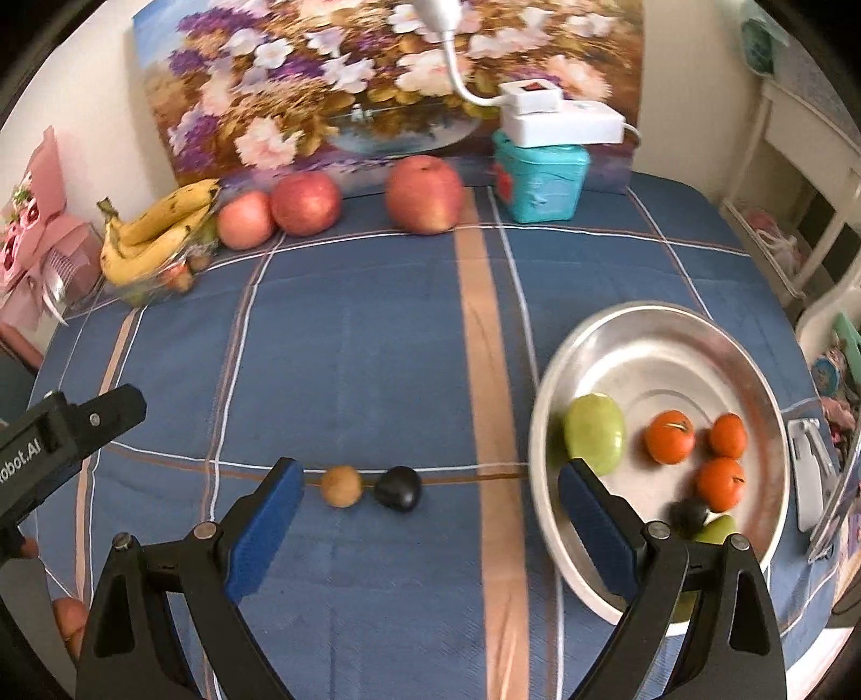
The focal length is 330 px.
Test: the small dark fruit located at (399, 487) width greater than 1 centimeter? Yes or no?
yes
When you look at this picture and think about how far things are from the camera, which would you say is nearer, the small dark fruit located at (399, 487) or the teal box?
the small dark fruit
